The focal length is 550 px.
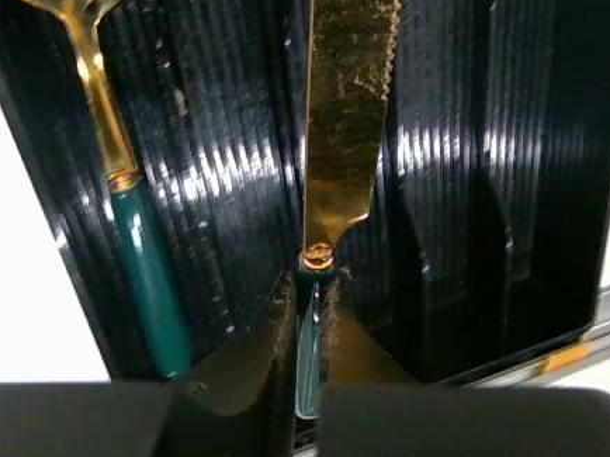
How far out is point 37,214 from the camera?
0.210 metres

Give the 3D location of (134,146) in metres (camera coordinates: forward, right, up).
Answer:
(0.202, -0.061, 0.029)

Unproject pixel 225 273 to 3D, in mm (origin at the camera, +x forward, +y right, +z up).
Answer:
(239, -34, -19)

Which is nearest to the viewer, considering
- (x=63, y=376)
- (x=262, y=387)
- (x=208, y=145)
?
(x=262, y=387)

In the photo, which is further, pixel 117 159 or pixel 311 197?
pixel 117 159

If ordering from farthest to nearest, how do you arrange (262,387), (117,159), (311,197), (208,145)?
(208,145), (117,159), (311,197), (262,387)

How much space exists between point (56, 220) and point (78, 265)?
1.6 centimetres

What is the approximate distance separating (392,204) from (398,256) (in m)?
0.029

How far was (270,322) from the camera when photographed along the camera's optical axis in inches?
4.18

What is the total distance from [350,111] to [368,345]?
0.159 ft

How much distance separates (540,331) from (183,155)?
0.623 ft

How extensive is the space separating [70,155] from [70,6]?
54mm

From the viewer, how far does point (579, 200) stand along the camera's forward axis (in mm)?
252

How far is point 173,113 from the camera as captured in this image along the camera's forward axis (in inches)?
7.88

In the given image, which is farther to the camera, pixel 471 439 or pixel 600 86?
pixel 600 86

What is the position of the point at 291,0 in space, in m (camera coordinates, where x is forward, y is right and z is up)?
(0.197, -0.005, 0.082)

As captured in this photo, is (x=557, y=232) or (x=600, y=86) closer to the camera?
(x=600, y=86)

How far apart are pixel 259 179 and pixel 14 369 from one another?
13.0cm

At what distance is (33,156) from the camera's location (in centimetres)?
15.2

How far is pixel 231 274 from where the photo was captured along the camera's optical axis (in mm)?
241

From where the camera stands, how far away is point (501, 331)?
10.62 inches

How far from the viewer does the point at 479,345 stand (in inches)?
10.46

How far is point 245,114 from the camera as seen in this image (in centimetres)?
21.1
